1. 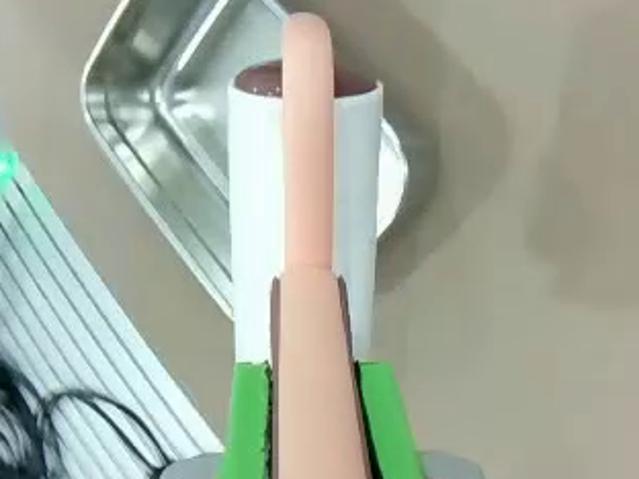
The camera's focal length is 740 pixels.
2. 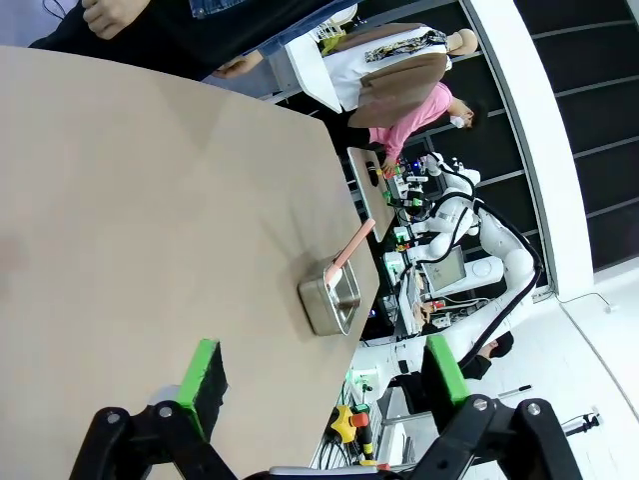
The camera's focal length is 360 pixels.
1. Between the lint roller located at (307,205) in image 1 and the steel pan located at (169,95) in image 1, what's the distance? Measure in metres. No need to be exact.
Approximately 0.29 metres.
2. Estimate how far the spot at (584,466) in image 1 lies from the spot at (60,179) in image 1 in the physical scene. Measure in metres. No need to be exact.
Close to 0.38 metres.
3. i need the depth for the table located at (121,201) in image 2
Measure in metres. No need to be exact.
That's 0.31 metres.
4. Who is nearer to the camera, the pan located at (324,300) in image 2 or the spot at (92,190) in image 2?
Looks like the spot at (92,190) in image 2.
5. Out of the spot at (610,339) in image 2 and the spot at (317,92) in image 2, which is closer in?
The spot at (317,92) in image 2.
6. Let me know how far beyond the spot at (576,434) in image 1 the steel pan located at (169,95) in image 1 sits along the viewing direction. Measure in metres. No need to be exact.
Depth difference is 0.10 metres.
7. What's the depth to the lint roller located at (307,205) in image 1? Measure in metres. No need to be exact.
0.17 metres.
